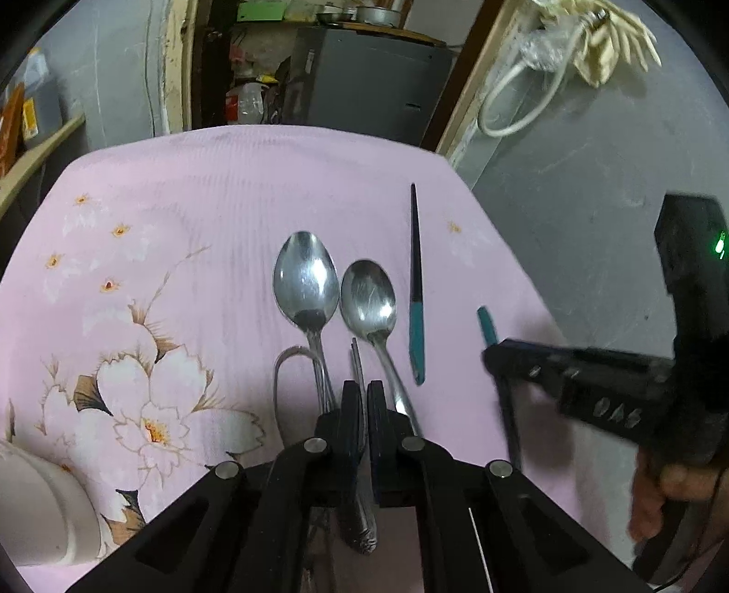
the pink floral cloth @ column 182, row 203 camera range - 6.4 inches
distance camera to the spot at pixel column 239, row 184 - 7.4 inches
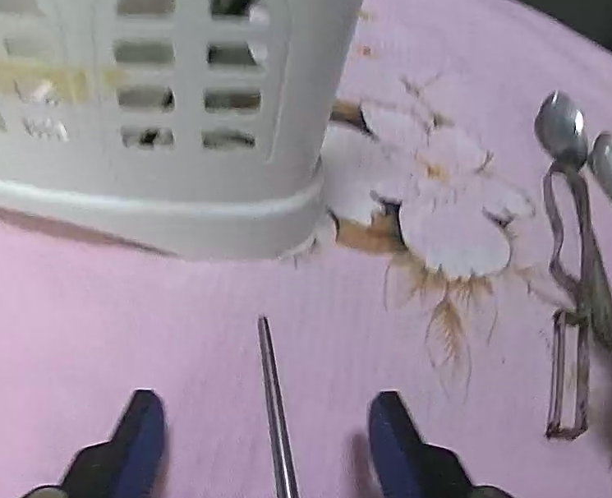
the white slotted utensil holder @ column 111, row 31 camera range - 4.1 inches
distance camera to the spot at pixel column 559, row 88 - 12.4 inches
